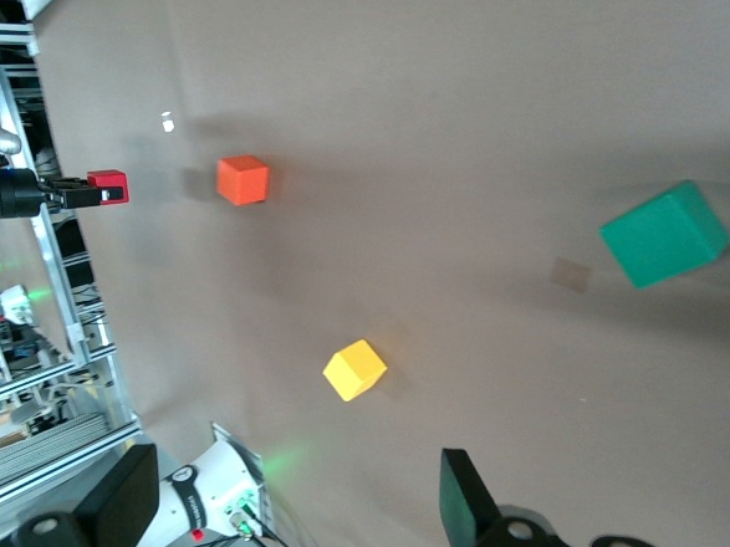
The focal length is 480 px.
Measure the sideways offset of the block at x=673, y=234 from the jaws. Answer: For the block at x=673, y=234: 22.2cm to the right.
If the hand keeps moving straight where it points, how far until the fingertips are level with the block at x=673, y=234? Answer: Still 13.9cm.
